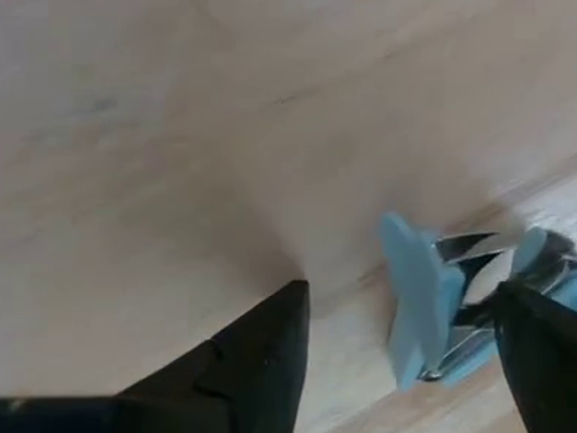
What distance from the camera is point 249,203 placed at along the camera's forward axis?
100 millimetres

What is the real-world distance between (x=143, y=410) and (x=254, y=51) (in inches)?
2.52

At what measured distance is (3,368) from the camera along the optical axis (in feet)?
0.345

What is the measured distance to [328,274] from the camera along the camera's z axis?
115 mm

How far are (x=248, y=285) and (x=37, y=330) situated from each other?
4.3cm

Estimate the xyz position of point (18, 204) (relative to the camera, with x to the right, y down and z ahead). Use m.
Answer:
(-0.047, -0.002, 0.090)

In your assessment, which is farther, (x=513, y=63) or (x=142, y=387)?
(x=513, y=63)

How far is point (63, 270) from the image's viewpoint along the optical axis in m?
0.098

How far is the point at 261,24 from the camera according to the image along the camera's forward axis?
8.4 centimetres

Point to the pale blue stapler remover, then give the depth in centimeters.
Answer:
(432, 309), 10.5 centimeters

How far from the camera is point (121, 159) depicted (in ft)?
0.296

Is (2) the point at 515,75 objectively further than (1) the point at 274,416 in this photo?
Yes

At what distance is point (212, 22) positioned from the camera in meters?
0.082

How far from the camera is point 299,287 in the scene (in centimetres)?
10.3

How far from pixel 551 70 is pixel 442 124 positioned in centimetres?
3.0

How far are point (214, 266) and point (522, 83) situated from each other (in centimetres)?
8.1

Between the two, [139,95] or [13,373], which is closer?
[139,95]

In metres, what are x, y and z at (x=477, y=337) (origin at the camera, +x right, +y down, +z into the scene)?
(0.047, 0.030, 0.112)
